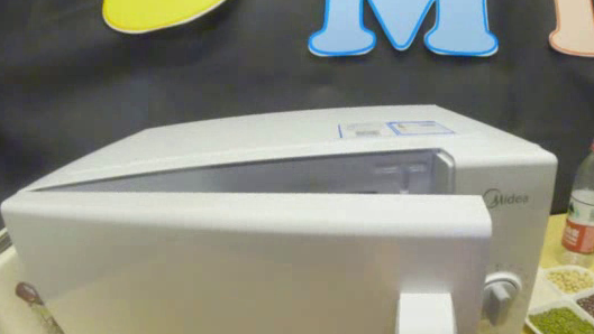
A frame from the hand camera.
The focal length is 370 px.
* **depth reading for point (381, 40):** 23.1 inches
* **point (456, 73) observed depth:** 23.1 inches
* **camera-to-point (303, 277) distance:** 5.7 inches
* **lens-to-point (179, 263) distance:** 6.4 inches
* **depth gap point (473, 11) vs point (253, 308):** 15.8 inches
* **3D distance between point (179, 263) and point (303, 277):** 2.5 inches
